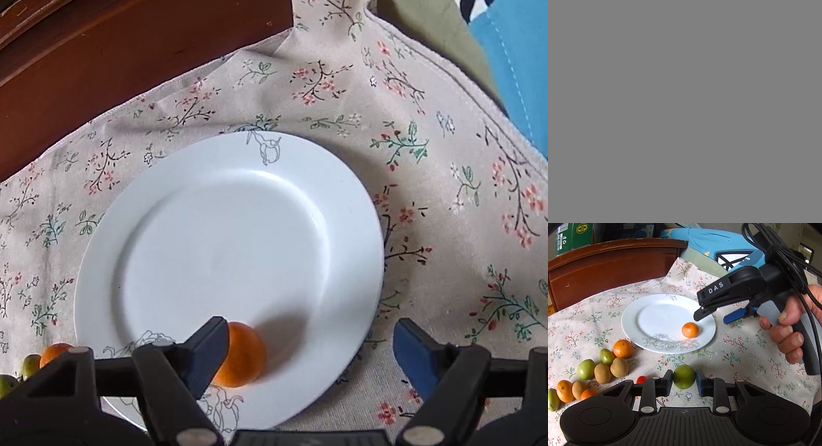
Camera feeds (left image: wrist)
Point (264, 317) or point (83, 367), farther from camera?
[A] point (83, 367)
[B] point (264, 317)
B
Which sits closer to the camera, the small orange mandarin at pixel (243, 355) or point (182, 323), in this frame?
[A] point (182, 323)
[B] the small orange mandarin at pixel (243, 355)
B
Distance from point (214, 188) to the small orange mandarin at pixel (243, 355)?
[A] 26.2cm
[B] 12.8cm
B
